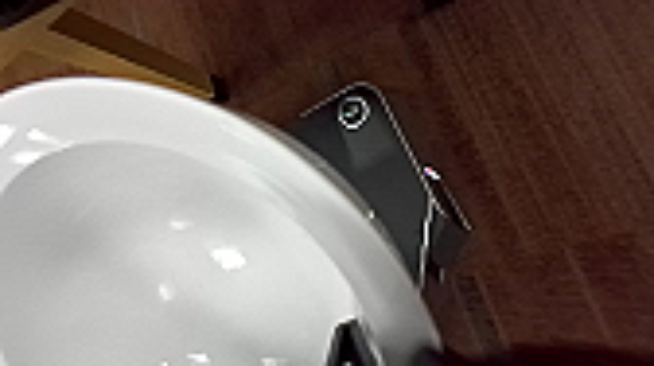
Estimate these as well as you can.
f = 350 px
[request] In terms of depth, which comes first from the camera: point column 208, row 48 or the large glossy white bowl at column 157, row 243?
[reply] The large glossy white bowl at column 157, row 243
[request] Measure how far point column 434, row 118 and point column 227, row 52 are from each other.
[reply] 26.5 inches
[request] Is the camera more than 90 inches away from point column 227, row 52?
[reply] No
[request] I need to know which is nearer the camera, point column 434, row 118 or point column 356, row 103.
[reply] Point column 356, row 103
[request] Is point column 578, row 103 nearer the camera than point column 399, row 173, or is it the reverse?
[reply] Point column 399, row 173
[request] Camera distance of point column 239, row 336?
[reply] 7.3 inches
[request] Report the point-to-point distance between the large glossy white bowl at column 157, row 243 and point column 578, row 103.
[reply] 32.0 inches
